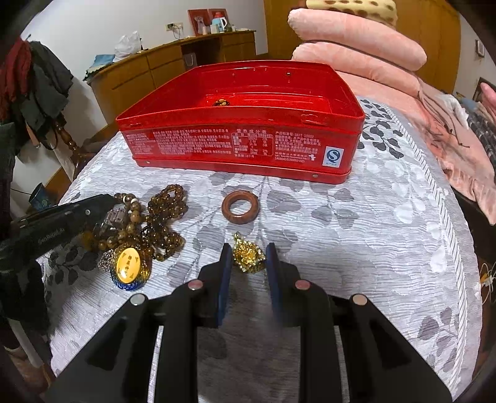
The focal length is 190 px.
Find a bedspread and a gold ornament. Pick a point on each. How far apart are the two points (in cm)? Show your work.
Bedspread: pixel (356, 242), depth ≈ 12.3 cm
Gold ornament: pixel (248, 255), depth ≈ 12.1 cm
Gap across the image ≈ 8.0 cm
Depth gap = 12.3 − 12.1 = 0.2 cm
Straight-line distance = √(gap across the image² + depth gap²) = √(8.0² + 0.2²) = 8.0 cm
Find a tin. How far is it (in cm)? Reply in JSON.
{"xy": [242, 146], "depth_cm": 15.3}
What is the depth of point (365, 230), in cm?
12.8
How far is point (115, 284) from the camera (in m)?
0.107
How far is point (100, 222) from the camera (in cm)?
14.1
